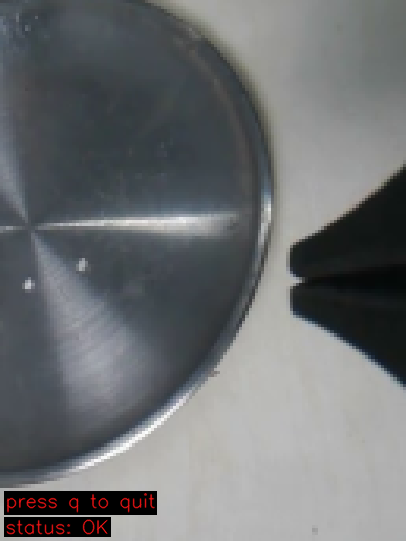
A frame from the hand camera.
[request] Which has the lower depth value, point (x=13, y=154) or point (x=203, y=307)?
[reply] point (x=203, y=307)
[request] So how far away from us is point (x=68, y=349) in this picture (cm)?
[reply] 24
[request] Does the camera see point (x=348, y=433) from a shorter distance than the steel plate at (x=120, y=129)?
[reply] Yes
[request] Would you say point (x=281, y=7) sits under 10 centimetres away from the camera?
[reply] No
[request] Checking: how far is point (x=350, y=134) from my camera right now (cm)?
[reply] 24
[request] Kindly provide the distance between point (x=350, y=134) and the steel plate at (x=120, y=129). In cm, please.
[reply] 9
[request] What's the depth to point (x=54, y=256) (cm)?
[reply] 25
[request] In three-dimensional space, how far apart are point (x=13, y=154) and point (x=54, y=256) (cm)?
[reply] 5
